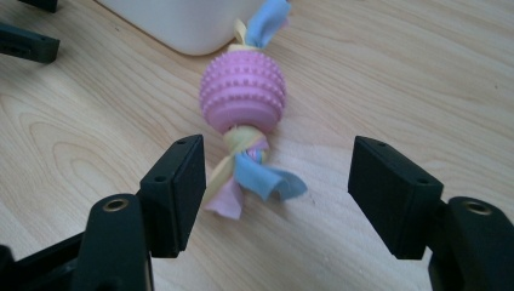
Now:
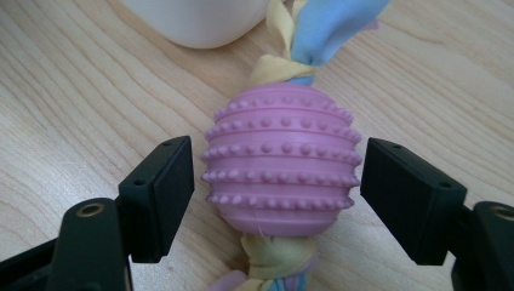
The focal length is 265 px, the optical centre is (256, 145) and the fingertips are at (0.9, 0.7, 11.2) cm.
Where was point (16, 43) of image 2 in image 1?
[88, 64]
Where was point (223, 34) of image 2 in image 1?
[210, 42]
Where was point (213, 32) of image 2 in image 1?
[203, 39]
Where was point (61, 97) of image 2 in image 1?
[116, 90]
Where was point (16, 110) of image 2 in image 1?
[88, 99]
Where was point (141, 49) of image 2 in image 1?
[162, 60]
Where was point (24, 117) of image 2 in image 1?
[94, 101]
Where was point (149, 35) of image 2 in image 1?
[167, 53]
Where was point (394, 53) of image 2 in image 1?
[322, 50]
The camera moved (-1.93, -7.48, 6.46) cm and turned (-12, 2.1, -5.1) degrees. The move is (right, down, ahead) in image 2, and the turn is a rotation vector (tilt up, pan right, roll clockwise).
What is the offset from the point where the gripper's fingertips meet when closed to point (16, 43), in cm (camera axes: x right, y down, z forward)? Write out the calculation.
Match in image 1: (88, 64)
Lens distortion: small
Without the rotation = (88, 64) rotated by (12, -2.1, 5.1) degrees = (68, -23)
Disparity in y = -23 - 43 = -66 px
Pixels from centre = -23 - 145 = -168 px
Depth = (focal length × move down - pixels from centre × move ahead) / disparity = (265 × (-7.48) - (-168) × 6.46) / (-66) = (-1982.2 - (-1085.28)) / (-66) = -896.92 / (-66) = 13.6 cm
Right of the camera ≈ -12.5 cm
Down from the camera ≈ -5.3 cm
From the fingertips = (right, down, depth) - fingertips = (-12.5, -5.3, 13.6) - (0.9, 0.7, 11.2) = (-13.4, -6.0, 2.4) cm
Is that point where the fingertips would close? no
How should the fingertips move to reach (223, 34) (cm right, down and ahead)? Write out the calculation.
Match in image 1: (210, 42)
Lens distortion: small
Without the rotation = (210, 42) rotated by (12, -2.1, 5.1) degrees = (207, -34)
Disparity in y = -34 - 34 = -68 px
Pixels from centre = -34 - 145 = -179 px
Depth = (focal length × move down - pixels from centre × move ahead) / disparity = (265 × (-7.48) - (-179) × 6.46) / (-68) = (-1982.2 - (-1156.34)) / (-68) = -825.86 / (-68) = 12.1 cm
Right of the camera = (x - centre x) × depth / focal length = (223 - 256) × 12.1 / 265 = -1.5 cm
Down from the camera = (y - centre y) × depth / focal length = (34 - 145) × 12.1 / 265 = -5.1 cm
From the fingertips = (right, down, depth) - fingertips = (-1.5, -5.1, 12.1) - (0.9, 0.7, 11.2) = (-2.4, -5.8, 0.9) cm
Is that point where the fingertips would close? no
